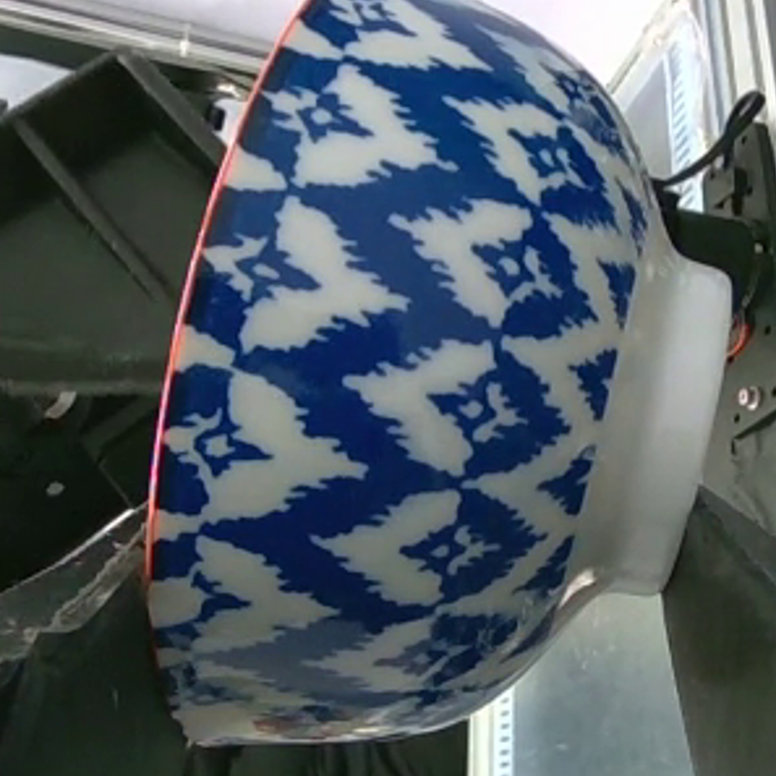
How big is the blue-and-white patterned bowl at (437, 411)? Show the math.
Actual size ≈ 9.1 cm
Opposite edges: (359, 735), (525, 28)
Size in the image = sqrt((525 - 359)^2 + (735 - 28)^2) = 726 px
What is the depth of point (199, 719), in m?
0.122
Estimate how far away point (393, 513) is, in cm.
10.6
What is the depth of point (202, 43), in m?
0.894
